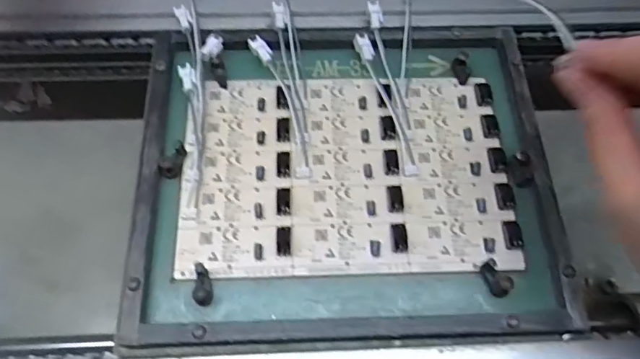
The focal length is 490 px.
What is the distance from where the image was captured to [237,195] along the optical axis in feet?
0.95

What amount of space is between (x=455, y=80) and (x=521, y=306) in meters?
0.15

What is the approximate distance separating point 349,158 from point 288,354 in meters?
0.12

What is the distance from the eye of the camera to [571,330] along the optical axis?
9.98 inches

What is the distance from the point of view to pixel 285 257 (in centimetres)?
27.5

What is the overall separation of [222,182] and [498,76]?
0.19 meters

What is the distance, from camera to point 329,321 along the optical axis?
0.25 metres

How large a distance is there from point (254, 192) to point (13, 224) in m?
0.23

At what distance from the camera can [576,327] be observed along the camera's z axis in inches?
9.96

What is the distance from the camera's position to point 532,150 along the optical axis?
29.5 cm

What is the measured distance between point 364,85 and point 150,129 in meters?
0.14

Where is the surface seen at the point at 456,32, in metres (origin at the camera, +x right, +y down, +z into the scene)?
(0.091, -0.098, 0.329)

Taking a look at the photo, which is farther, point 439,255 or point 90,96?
point 90,96

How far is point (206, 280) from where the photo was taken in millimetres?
264

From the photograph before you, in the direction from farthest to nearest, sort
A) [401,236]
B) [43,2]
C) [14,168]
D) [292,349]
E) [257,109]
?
[14,168], [43,2], [257,109], [401,236], [292,349]

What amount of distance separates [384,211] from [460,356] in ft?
0.28

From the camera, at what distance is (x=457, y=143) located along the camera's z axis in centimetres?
30.7

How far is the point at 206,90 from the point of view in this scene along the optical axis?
0.32 metres

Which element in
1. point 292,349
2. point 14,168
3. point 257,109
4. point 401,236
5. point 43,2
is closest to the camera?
point 292,349

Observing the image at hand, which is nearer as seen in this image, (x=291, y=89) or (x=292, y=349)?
(x=292, y=349)

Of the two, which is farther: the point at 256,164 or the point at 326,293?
the point at 256,164

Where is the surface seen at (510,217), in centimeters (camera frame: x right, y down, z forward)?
(11.0, 2.2, 28.6)

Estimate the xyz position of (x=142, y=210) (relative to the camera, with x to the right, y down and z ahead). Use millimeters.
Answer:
(-99, 17, 275)
